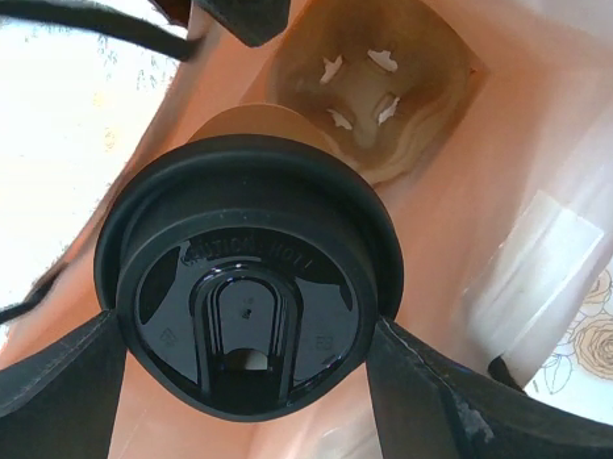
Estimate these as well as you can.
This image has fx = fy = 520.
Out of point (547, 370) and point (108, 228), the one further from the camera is point (547, 370).
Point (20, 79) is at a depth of 53.9 centimetres.
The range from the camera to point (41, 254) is 52.8 centimetres.
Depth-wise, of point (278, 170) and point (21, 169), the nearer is point (278, 170).
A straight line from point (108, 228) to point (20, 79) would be 51.0 centimetres long.
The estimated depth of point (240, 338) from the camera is 14.2 centimetres.
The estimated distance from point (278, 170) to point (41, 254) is 48.8 centimetres.
